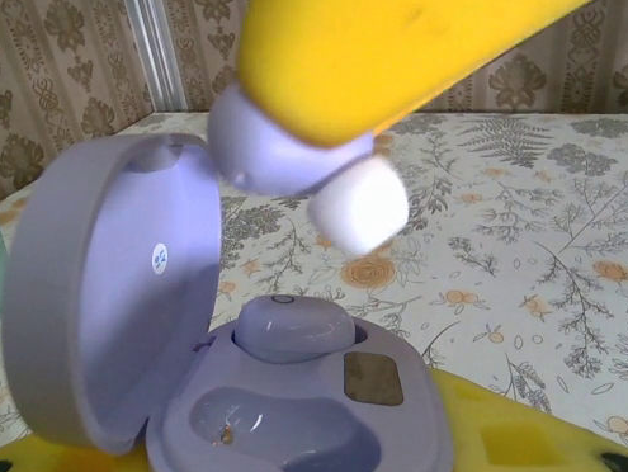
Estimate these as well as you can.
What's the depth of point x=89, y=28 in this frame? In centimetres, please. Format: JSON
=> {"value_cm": 67}
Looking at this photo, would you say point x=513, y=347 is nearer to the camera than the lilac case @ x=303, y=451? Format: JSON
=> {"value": false}
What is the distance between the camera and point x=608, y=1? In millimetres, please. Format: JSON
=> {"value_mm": 556}
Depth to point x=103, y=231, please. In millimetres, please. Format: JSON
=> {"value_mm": 65}
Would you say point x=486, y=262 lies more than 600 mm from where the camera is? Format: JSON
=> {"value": false}
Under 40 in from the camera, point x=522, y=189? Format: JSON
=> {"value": true}
